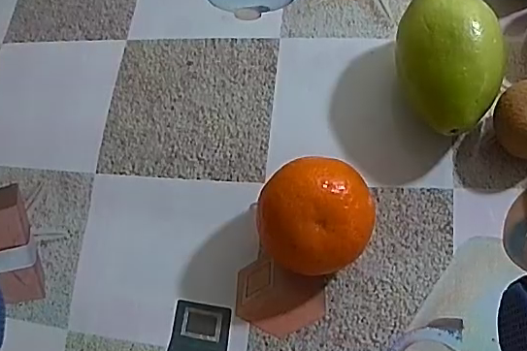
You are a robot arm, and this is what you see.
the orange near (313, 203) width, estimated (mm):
35
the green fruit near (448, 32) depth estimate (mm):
182
